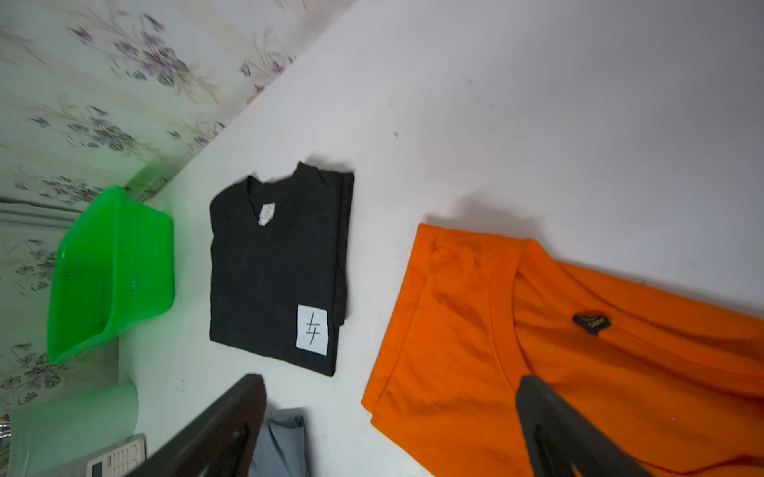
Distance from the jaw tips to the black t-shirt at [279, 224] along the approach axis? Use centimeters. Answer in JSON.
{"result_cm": 27.7}
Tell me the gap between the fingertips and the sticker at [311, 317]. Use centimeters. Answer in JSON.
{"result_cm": 25.6}
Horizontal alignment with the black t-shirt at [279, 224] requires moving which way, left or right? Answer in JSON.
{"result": "left"}
